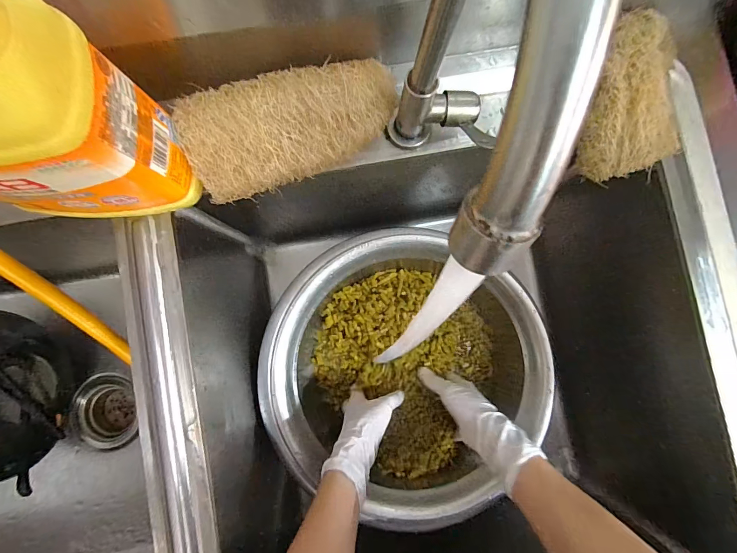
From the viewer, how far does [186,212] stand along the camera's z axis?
0.346m

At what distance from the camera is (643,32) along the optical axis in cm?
29.7

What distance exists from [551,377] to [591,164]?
27.4 centimetres

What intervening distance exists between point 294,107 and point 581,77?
227mm

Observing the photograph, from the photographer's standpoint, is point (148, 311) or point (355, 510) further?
point (355, 510)

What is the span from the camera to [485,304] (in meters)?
0.550

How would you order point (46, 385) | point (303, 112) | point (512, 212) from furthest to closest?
point (46, 385) > point (303, 112) > point (512, 212)

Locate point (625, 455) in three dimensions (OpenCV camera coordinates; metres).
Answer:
(0.332, 0.230, 0.475)

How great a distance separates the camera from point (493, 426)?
0.422m

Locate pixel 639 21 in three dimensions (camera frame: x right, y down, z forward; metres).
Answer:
(0.221, -0.208, 0.297)

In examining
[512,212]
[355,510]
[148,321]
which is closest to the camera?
[512,212]

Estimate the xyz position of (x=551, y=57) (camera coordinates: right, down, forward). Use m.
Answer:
(0.037, -0.045, 0.074)

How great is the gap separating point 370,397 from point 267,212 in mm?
314

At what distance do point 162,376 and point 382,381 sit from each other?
293 millimetres

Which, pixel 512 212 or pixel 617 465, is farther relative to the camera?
pixel 617 465

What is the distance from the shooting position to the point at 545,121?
0.263 ft

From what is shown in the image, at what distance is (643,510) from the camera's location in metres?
0.441

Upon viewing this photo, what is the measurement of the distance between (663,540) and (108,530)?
747 mm

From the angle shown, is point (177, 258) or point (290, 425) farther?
point (290, 425)

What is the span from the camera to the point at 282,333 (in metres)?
0.472

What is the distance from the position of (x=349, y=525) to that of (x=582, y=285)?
0.452 m

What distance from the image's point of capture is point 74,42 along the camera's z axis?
16.1cm

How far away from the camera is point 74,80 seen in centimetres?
16.1
